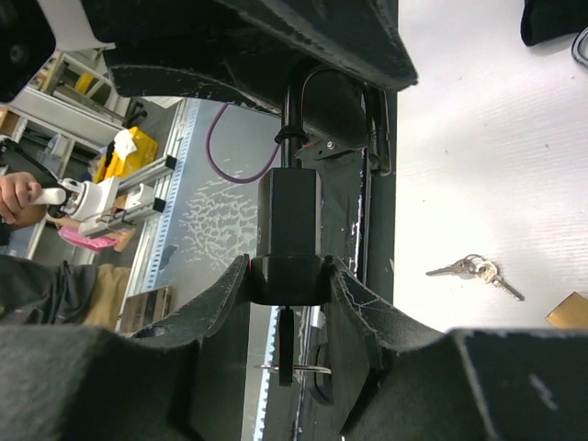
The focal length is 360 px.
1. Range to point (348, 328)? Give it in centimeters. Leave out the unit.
7.7
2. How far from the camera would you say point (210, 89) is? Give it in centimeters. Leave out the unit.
16.0
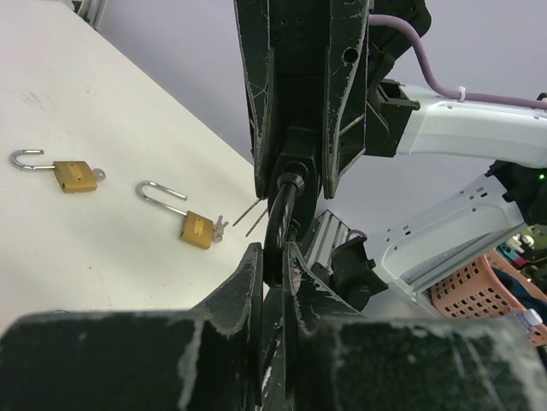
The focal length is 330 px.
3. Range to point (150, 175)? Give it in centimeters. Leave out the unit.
53.9
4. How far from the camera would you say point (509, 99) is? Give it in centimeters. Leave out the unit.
34.2
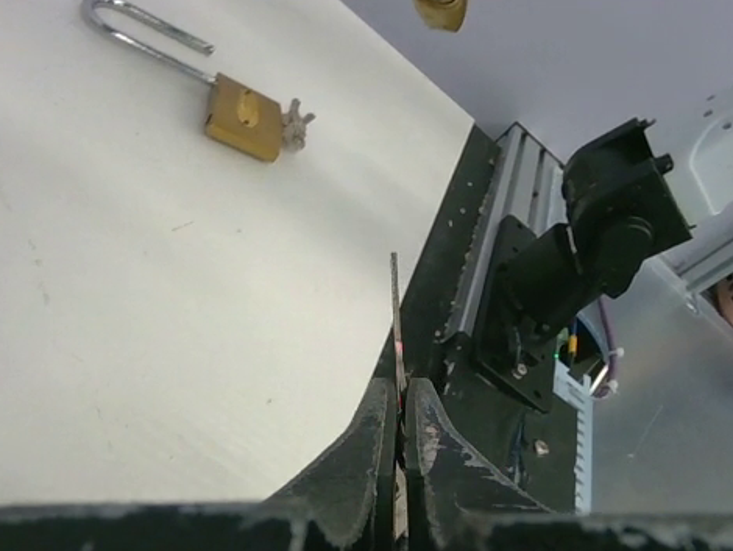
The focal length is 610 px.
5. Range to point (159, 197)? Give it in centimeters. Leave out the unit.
33.1
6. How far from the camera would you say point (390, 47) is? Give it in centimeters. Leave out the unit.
63.6
